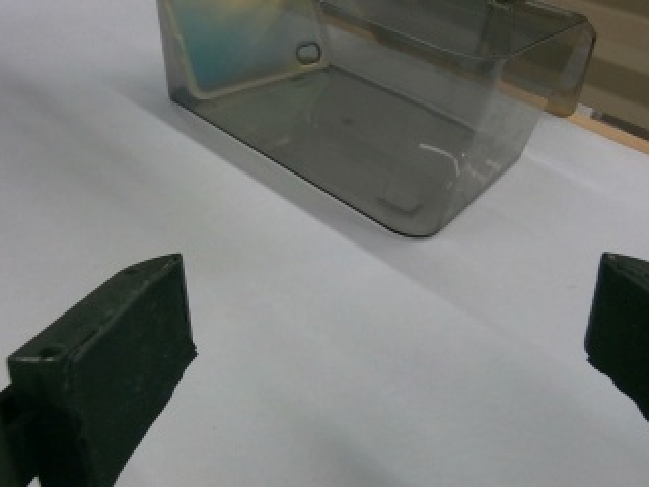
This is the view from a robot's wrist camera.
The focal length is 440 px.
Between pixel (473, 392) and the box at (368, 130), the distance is 129 mm.
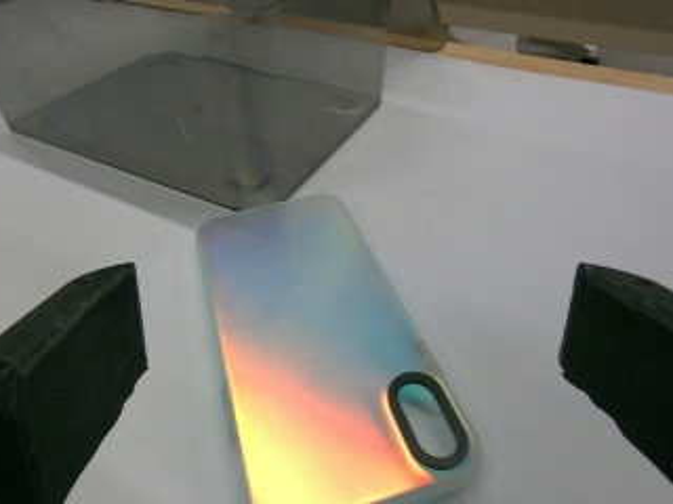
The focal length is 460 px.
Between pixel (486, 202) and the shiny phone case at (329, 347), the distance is 125 mm.
